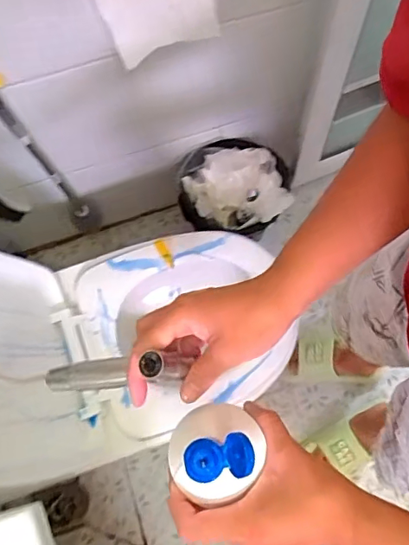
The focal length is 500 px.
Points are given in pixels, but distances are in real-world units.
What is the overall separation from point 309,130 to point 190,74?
335mm

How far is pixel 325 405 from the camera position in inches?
50.65

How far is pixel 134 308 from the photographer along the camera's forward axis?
1126 mm

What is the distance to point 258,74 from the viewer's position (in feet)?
3.617

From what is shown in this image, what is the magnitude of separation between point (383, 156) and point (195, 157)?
3.120 feet

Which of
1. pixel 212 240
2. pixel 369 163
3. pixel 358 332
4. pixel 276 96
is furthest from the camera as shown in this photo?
pixel 276 96

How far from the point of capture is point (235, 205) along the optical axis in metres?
1.234

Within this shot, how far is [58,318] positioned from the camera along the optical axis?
3.069ft

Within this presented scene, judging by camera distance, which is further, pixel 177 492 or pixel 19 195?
pixel 19 195

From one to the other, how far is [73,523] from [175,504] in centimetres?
103.9

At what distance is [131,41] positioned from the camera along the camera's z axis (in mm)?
831

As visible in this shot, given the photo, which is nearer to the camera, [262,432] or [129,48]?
[262,432]

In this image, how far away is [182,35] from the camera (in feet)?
2.867

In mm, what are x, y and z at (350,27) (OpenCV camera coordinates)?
(270, -453, 920)

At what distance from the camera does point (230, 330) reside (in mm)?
354

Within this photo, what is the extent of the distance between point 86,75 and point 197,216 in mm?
418

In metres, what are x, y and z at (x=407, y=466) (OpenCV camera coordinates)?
(0.253, 0.241, 0.611)

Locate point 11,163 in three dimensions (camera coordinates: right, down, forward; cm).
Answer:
(-39.9, -22.7, 106.3)

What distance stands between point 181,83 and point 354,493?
90.1cm

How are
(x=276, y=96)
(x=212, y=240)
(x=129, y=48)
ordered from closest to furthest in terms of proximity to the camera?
(x=129, y=48) < (x=212, y=240) < (x=276, y=96)

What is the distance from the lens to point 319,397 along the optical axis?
4.254 feet

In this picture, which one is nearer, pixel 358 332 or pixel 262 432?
pixel 262 432

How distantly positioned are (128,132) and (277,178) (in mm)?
372
